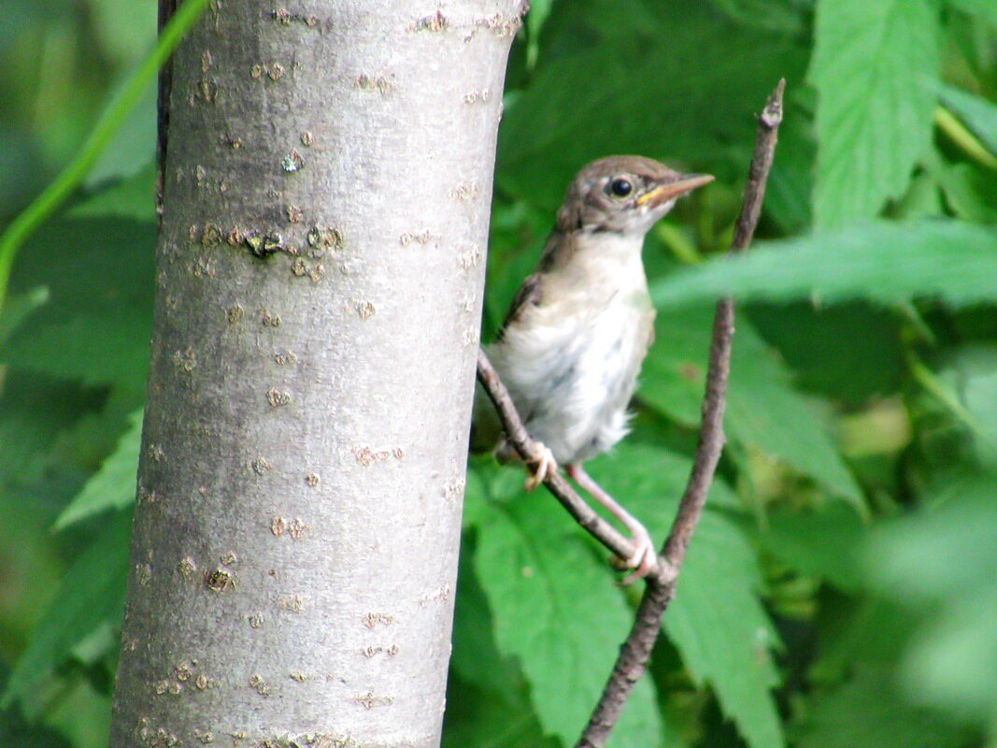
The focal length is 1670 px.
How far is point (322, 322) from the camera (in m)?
0.244
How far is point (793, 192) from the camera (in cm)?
38.3
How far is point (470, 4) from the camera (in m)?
0.247
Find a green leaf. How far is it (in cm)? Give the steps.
Location: (747, 396)
Edges: (655, 332), (861, 492)
Size in pixels = sqrt((861 - 655)**2 + (492 - 332)**2) = 261 px
Actual size ~ 5.9 cm
Depth = focal length * actual size / size in pixels = 1670 * 5.9 / 261 = 37.8 cm
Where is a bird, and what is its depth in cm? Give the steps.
Location: (586, 326)
Edges: (616, 155), (625, 581)
Size in pixels = sqrt((625 - 616)**2 + (581 - 155)**2) = 426 px
Actual size ~ 10.3 cm
Depth = focal length * actual size / size in pixels = 1670 * 10.3 / 426 = 40.4 cm
